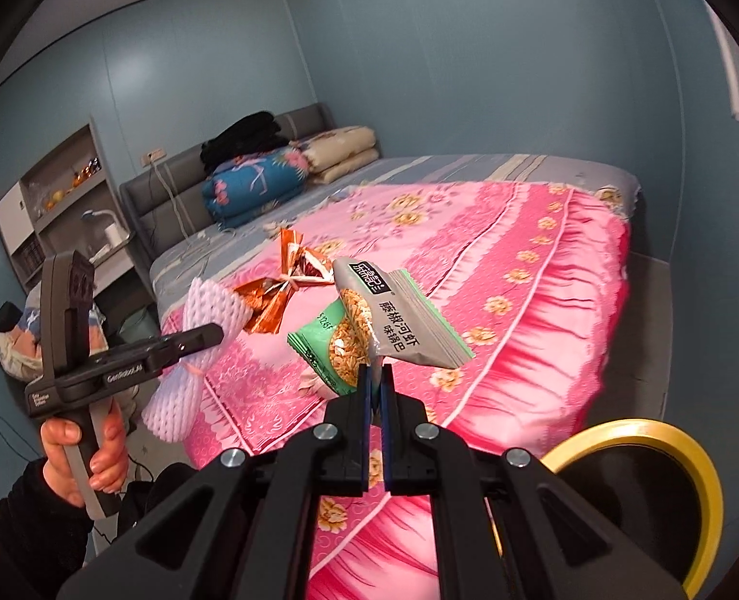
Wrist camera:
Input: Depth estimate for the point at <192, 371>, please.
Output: Close to 0.7 feet.
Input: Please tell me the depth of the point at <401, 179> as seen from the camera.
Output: Estimated at 4.7 feet.
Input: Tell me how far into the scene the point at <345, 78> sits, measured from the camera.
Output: Somewhere near 6.1 feet.
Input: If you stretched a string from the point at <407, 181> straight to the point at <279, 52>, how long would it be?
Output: About 6.3 feet, straight-line.
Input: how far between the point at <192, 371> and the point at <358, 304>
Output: Close to 0.5 feet.
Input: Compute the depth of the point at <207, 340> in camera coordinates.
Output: About 0.7 feet.
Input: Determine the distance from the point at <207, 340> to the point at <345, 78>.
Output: Around 8.0 feet, point to point.
